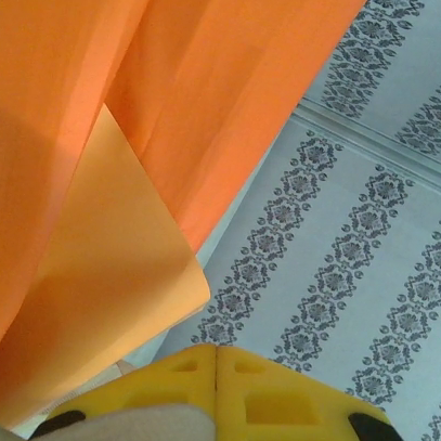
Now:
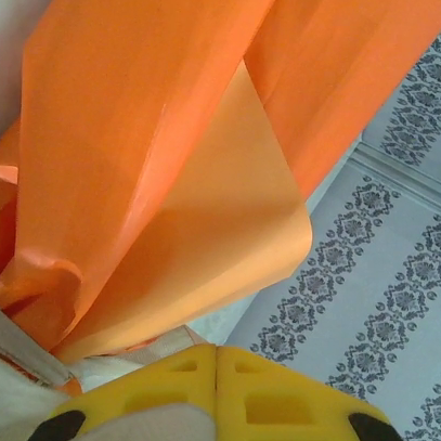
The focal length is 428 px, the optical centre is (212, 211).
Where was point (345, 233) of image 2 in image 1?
[291, 190]
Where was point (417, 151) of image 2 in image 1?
[356, 104]
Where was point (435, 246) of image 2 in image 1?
[377, 196]
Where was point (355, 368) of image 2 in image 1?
[308, 319]
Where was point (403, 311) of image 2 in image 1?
[350, 261]
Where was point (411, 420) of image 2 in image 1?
[361, 361]
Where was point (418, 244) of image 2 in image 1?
[362, 195]
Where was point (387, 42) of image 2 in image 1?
[276, 68]
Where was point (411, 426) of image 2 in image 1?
[361, 365]
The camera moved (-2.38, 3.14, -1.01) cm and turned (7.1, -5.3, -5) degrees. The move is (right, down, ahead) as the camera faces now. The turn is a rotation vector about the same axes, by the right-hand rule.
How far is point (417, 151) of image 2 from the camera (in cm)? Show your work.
Same point in image 1: (356, 104)
Lens distortion: small
With the camera's turn undone = (356, 104) rotated by (-7.1, 5.3, 5) degrees = (405, 171)
Parallax in y = 171 - 151 = 20 px
Pixels from centre = 171 - 211 = -40 px
Depth = (focal length * move down - pixels from centre * move ahead) / parallax = (428 * 3.14 - (-40) * (-1.01)) / 20 = (1343.92 - 40.4) / 20 = 1303.52 / 20 = 65.2 cm
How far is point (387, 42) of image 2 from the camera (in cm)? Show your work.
Same point in image 1: (276, 68)
Lens distortion: small
With the camera's turn undone = (276, 68) rotated by (-7.1, 5.3, 5) degrees = (324, 130)
Parallax in y = 130 - 42 = 88 px
Pixels from centre = 130 - 211 = -81 px
Depth = (focal length * move down - pixels from centre * move ahead) / parallax = (428 * 3.14 - (-81) * (-1.01)) / 88 = (1343.92 - 81.81) / 88 = 1262.11 / 88 = 14.3 cm
